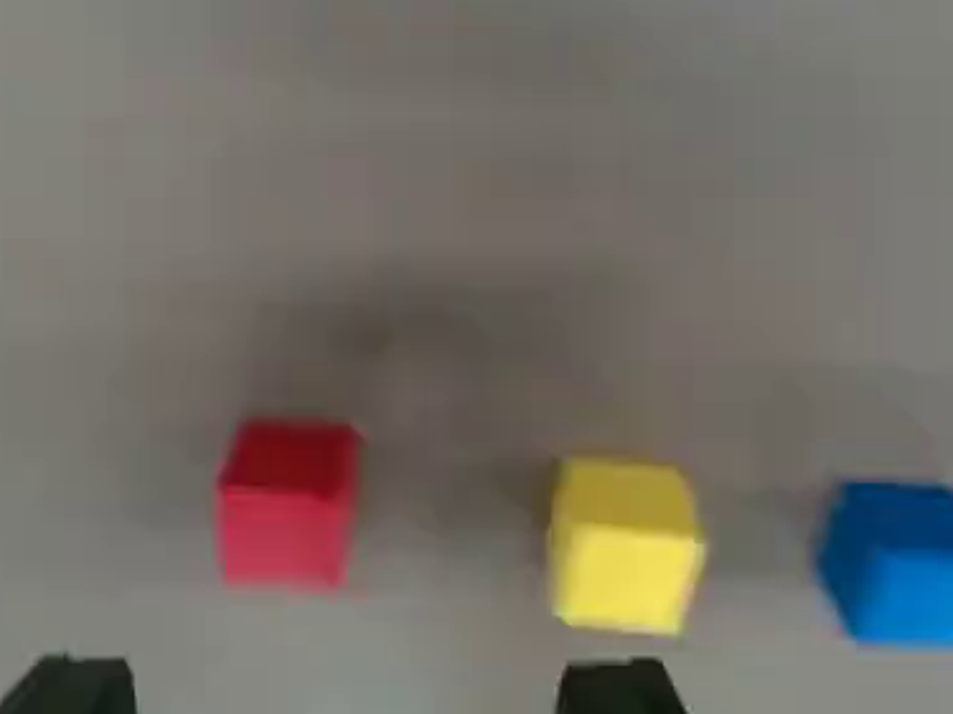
What's the minimum gripper opening that fits around the red cube at (288, 486)?
A: 0.086 meters B: 0.029 meters C: 0.050 meters
C

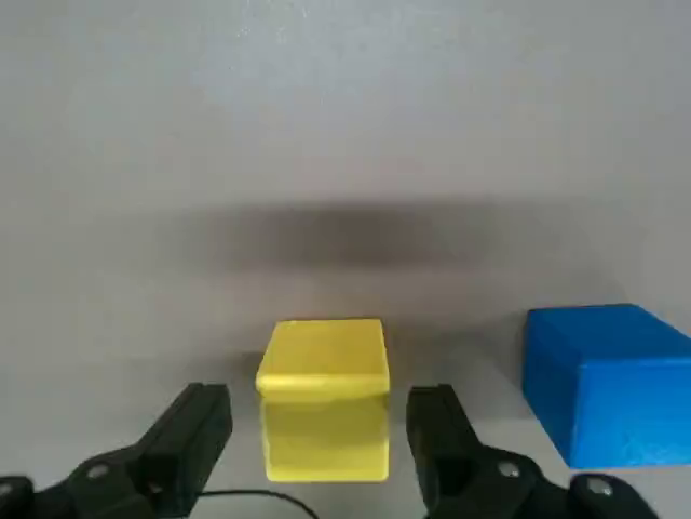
What's the minimum gripper opening that fits around the yellow cube at (322, 377)?
A: 0.020 meters B: 0.045 meters C: 0.068 meters D: 0.030 meters
B

